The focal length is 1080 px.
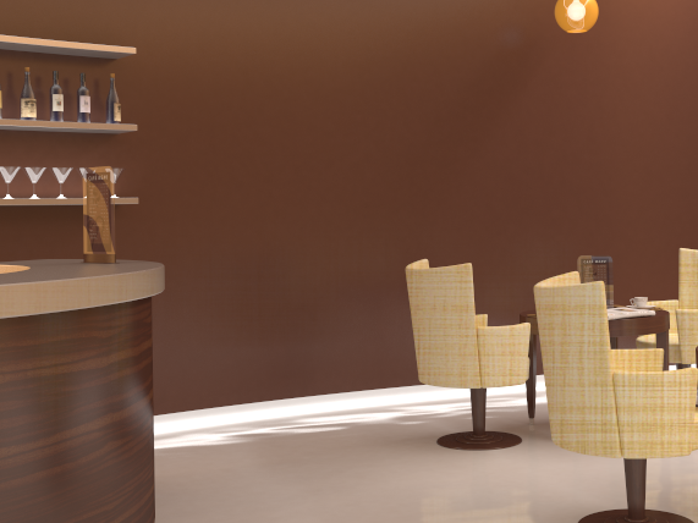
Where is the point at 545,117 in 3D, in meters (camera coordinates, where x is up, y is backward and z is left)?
(1.04, -7.74, -1.43)

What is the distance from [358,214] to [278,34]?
1.30 meters

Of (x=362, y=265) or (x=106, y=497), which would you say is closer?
(x=106, y=497)

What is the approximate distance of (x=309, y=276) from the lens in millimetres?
7210

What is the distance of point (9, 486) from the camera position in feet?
11.2

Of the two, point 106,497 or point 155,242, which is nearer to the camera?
point 106,497

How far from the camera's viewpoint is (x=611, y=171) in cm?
787

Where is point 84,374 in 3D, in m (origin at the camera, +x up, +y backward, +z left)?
(-0.37, -3.70, 0.86)

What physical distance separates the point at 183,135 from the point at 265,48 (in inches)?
31.6

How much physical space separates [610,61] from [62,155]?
396cm

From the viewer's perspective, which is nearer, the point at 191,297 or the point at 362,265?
the point at 191,297

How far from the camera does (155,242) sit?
6711mm

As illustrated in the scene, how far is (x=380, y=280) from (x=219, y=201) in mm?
1249

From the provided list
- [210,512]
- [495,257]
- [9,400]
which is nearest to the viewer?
[9,400]

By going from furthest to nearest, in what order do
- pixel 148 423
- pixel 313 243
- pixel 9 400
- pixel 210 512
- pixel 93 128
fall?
pixel 313 243 > pixel 93 128 > pixel 210 512 > pixel 148 423 > pixel 9 400

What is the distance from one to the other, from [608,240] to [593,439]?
13.2 feet

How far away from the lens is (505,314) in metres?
7.71

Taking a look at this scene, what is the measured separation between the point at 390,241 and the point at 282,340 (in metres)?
1.00

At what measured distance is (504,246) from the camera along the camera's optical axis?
25.2ft

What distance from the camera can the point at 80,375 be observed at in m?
3.67

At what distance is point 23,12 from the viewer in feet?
20.3

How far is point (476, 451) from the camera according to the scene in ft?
19.2

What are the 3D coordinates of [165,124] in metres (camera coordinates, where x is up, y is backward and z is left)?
(0.84, -6.72, 1.12)
